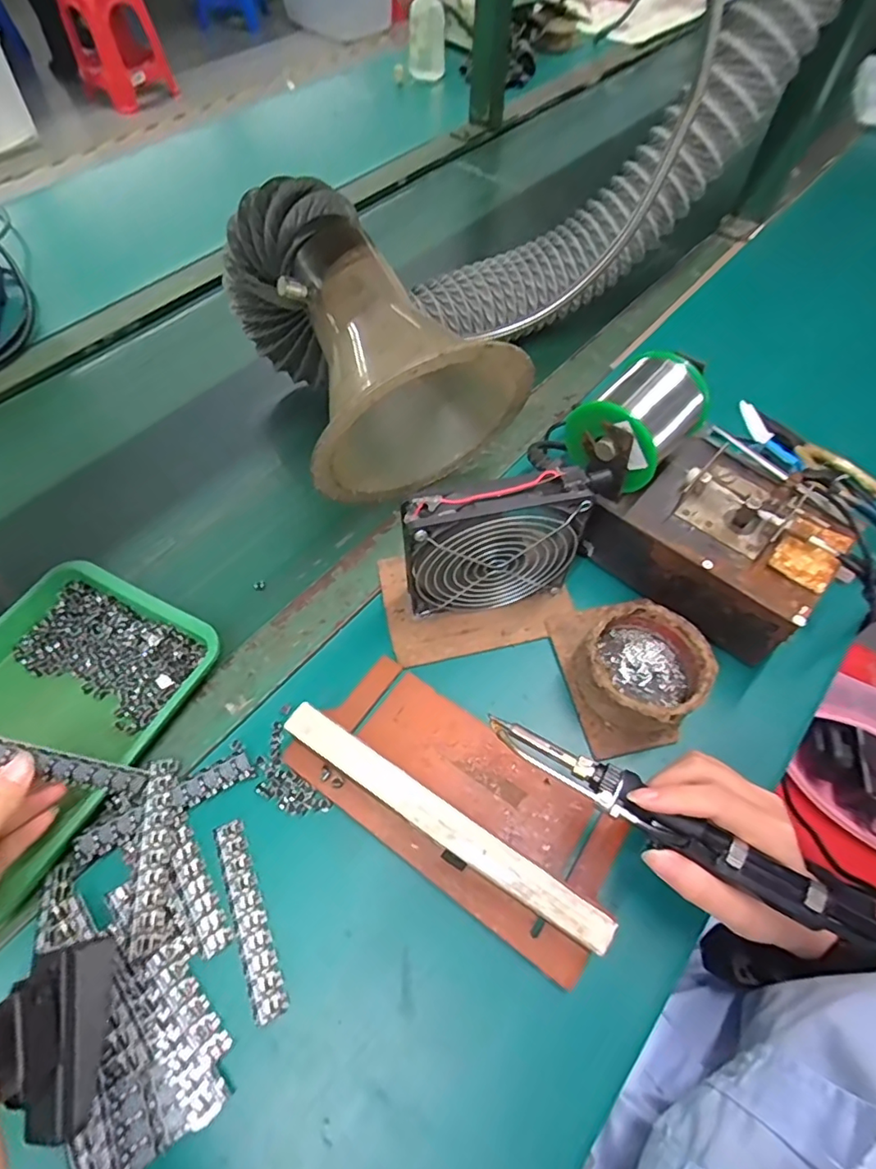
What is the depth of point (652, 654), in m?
0.365
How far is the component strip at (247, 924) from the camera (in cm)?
32.8
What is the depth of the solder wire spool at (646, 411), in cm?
38.6
